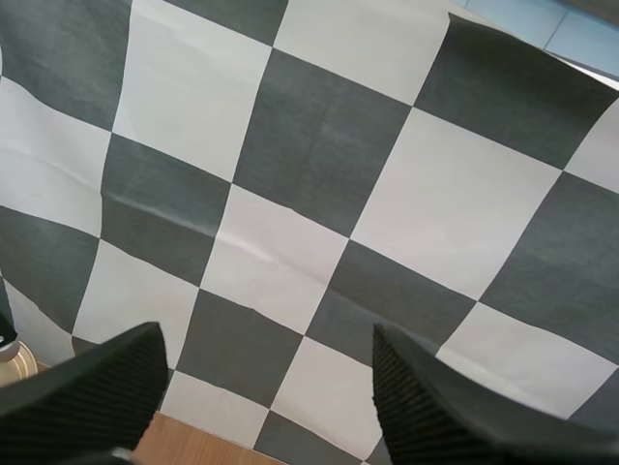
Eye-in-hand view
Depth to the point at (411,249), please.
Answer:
Approximately 42.0 cm.
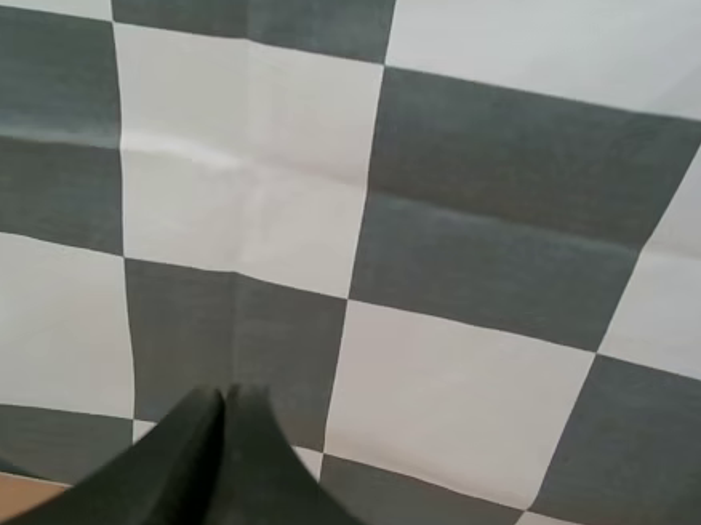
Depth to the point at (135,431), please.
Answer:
Approximately 50.4 cm.
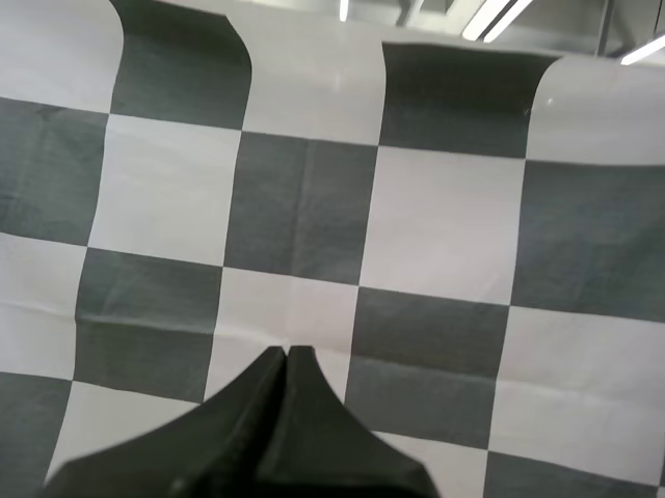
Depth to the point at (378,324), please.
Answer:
Approximately 44.0 cm.
